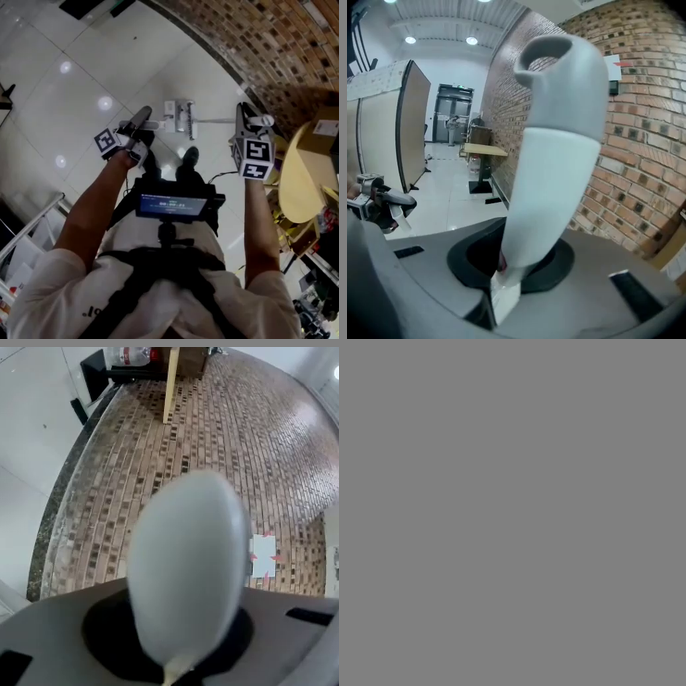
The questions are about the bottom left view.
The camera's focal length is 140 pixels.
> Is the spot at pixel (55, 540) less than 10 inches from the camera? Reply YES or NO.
NO
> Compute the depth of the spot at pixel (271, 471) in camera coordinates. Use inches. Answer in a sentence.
In camera coordinates, the spot at pixel (271, 471) has a depth of 42.6 inches.
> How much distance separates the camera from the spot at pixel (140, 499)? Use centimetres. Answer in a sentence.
The spot at pixel (140, 499) appears at a camera distance of 87.9 centimetres.
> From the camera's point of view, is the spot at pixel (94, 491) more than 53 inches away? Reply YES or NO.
NO
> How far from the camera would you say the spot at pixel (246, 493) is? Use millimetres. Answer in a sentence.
Measured from the camera, the spot at pixel (246, 493) is 989 millimetres away.
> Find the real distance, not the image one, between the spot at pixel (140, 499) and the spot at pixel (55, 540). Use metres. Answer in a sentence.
The segment joining the spot at pixel (140, 499) and the spot at pixel (55, 540) has a length of 0.628 metres.
